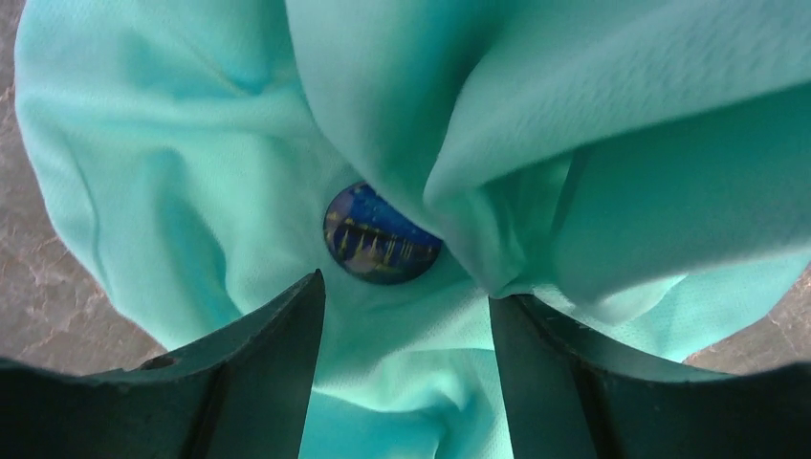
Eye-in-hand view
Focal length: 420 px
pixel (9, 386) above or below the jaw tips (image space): below
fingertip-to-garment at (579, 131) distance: 3.7 inches
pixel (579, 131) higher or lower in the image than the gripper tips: higher
